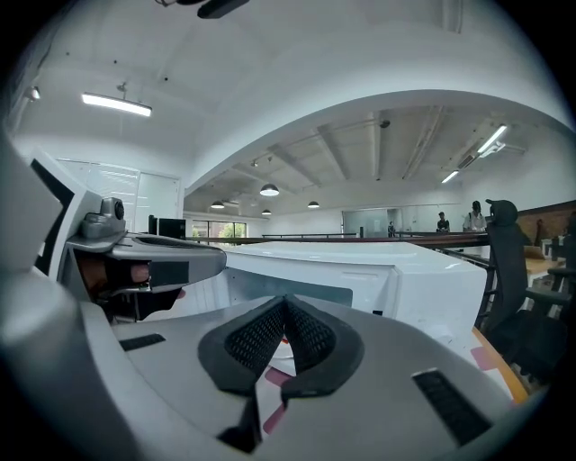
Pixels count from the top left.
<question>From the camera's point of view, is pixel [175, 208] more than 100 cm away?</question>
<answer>Yep.</answer>
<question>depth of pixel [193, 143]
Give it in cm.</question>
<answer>I'd estimate 284.2 cm.</answer>
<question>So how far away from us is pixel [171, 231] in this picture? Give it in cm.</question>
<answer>That's 128.8 cm.</answer>
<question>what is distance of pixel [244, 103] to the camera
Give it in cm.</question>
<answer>The camera is 169.5 cm from pixel [244, 103].</answer>
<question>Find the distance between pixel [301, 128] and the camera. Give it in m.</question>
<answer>Close to 1.275 m.</answer>
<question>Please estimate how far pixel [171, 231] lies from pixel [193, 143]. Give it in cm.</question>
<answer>Estimated: 299.3 cm.</answer>
